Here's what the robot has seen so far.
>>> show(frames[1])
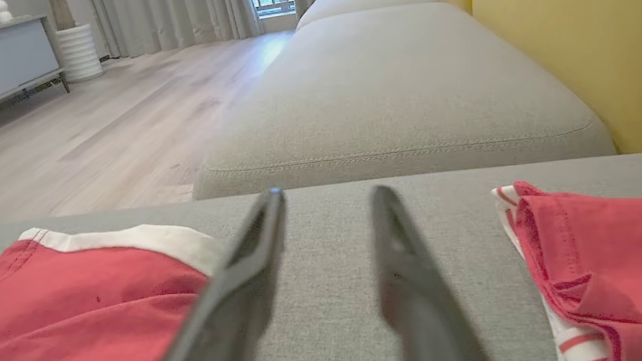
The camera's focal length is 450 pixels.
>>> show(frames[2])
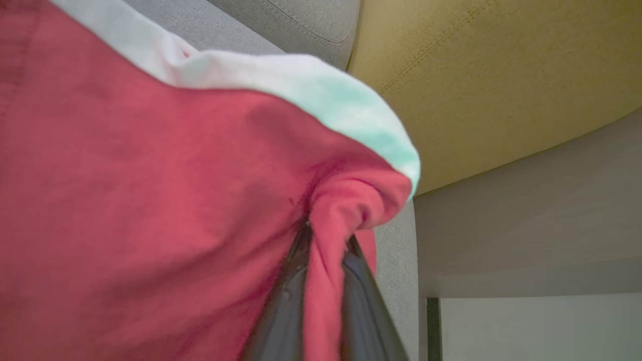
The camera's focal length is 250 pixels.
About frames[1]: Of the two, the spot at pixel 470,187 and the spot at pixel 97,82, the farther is the spot at pixel 97,82.
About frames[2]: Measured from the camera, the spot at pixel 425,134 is 15.5 inches away.
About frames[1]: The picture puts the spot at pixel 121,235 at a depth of 10.3 inches.
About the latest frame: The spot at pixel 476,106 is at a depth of 13.3 inches.
